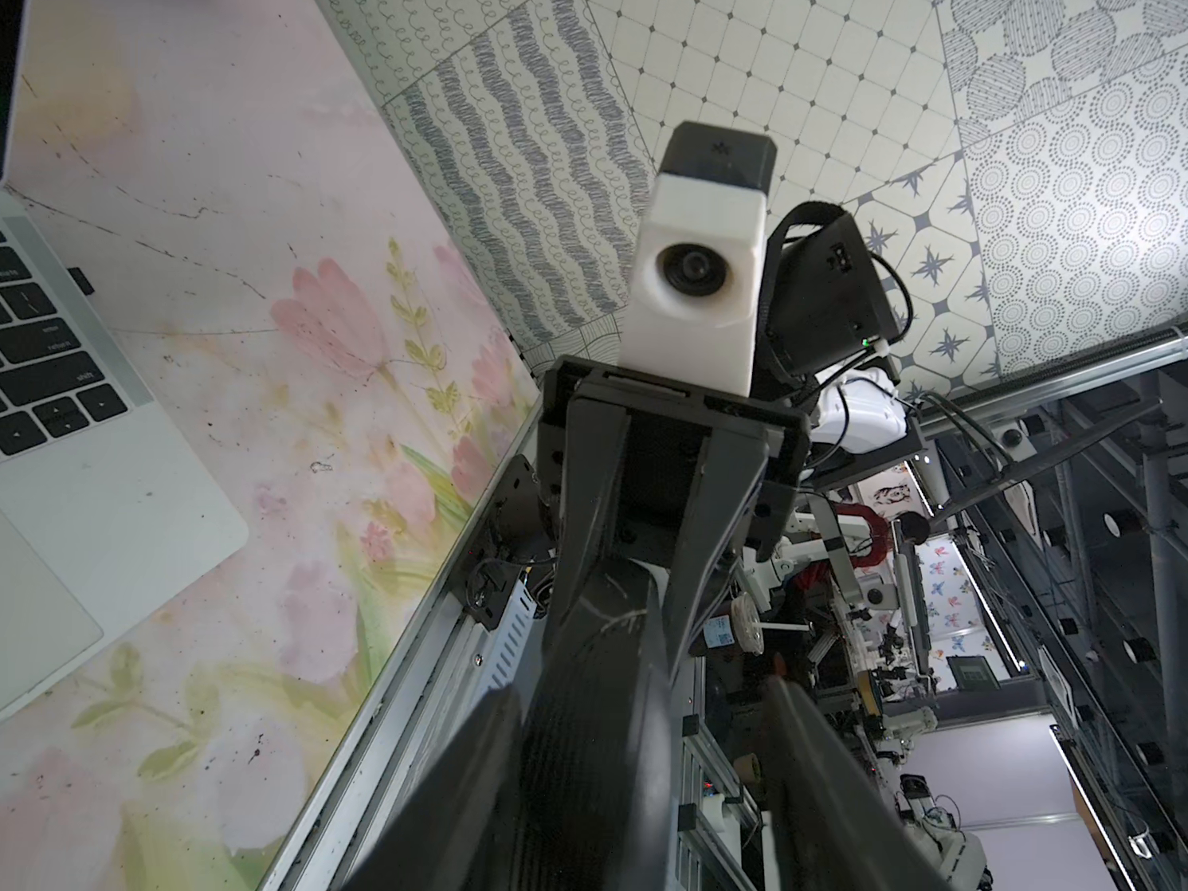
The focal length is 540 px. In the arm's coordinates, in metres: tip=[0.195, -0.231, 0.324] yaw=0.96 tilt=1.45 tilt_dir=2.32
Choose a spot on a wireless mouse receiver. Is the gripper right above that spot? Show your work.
Wireless mouse receiver: pixel (81, 280)
Going straight down, the gripper lands at: (601, 728)
Gap right in the picture ≈ -0.122 m
Gap up in the picture ≈ 0.236 m
Picture right, in the arm's axes = (cos(yaw), sin(yaw)) = (cos(0.96), sin(0.96)) = (0.574, 0.819)
Picture up, in the arm's axes = (-sin(yaw), cos(yaw)) = (-0.819, 0.574)
Move = gap right × picture right + gap up × picture up = -0.122 × (0.574, 0.819) + 0.236 × (-0.819, 0.574) = (-0.263, 0.036) m
New position = tip + move = (0.195, -0.231) + (-0.263, 0.036) = (-0.068, -0.195) m
Distance to move = √((-0.263)² + 0.036²) = 0.265 m
Lined up (within 0.02 m)? 0.265 ≥ 0.02, so no
